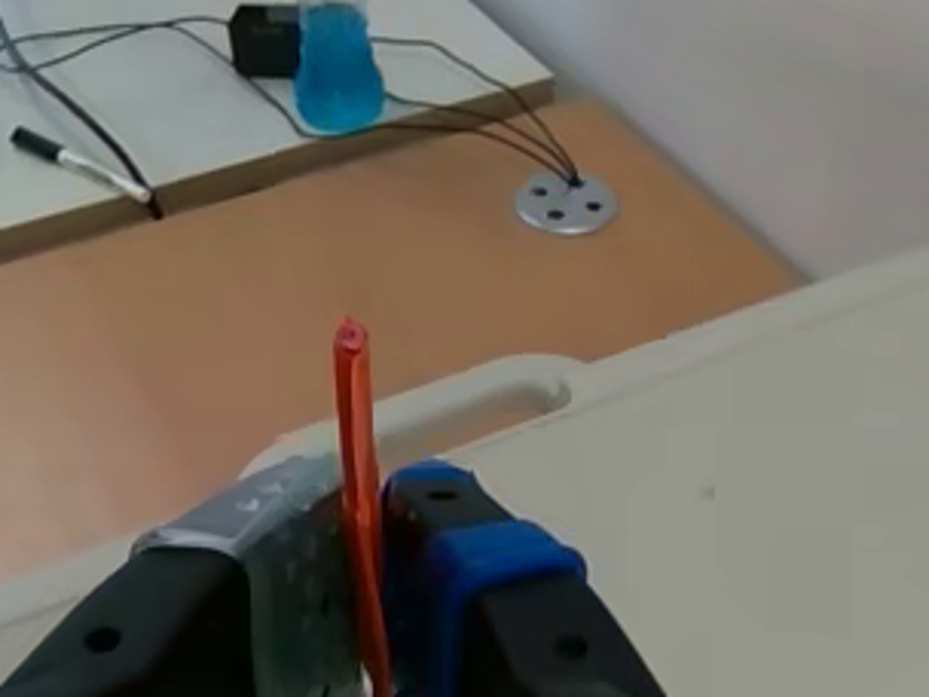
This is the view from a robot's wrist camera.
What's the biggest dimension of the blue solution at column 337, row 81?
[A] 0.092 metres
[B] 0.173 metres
[A]
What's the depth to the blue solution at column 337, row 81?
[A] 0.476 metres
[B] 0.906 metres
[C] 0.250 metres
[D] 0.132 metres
[B]
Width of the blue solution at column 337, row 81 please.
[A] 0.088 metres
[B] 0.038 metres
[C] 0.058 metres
[C]
